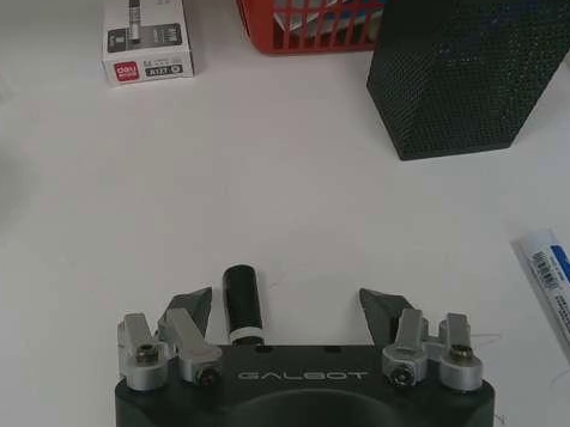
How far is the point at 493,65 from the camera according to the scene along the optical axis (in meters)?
0.23

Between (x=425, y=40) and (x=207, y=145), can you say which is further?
(x=207, y=145)

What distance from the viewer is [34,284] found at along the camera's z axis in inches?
8.54

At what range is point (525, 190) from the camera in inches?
10.34

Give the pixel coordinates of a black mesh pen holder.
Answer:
[491,52]

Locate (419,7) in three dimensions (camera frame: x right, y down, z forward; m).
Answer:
(0.067, -0.102, 0.231)

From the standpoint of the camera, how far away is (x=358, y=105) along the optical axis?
0.964 feet

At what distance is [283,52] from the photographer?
0.32 m

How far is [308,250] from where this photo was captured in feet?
0.77

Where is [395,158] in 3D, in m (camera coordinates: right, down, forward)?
(0.063, -0.032, 0.271)

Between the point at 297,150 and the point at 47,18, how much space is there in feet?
0.71

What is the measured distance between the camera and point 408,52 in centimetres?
24.8

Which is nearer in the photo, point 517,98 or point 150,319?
point 150,319

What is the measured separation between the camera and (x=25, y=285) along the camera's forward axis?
0.22 metres

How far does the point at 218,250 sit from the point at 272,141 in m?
0.08

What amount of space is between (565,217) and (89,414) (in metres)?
0.25

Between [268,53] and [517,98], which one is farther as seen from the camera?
[268,53]

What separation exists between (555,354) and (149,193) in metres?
0.21
